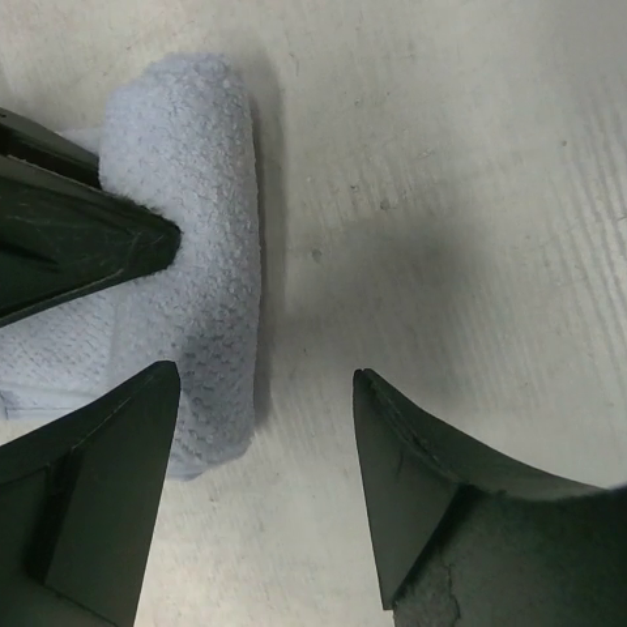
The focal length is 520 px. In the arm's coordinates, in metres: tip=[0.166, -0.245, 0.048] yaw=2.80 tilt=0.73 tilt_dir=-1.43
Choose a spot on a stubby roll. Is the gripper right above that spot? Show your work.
Stubby roll: at (199, 222)
Spot straight below the gripper: (308, 343)
Gap right in the image ≈ -0.024 m
Gap up in the image ≈ 0.043 m
Image right, in the arm's axes = (cos(yaw), sin(yaw)) = (cos(2.80), sin(2.80)) = (-0.942, 0.335)
Image up, in the arm's axes = (-sin(yaw), cos(yaw)) = (-0.335, -0.942)
Move = gap right × image right + gap up × image up = -0.024 × (-0.942, 0.335) + 0.043 × (-0.335, -0.942) = (0.008, -0.049) m
Goal = tip + move = (0.166, -0.245) + (0.008, -0.049) = (0.174, -0.294) m
Distance to move = √(0.008² + (-0.049)²) = 0.050 m
Lined up (within 0.02 m)? 0.050 ≥ 0.02, so no
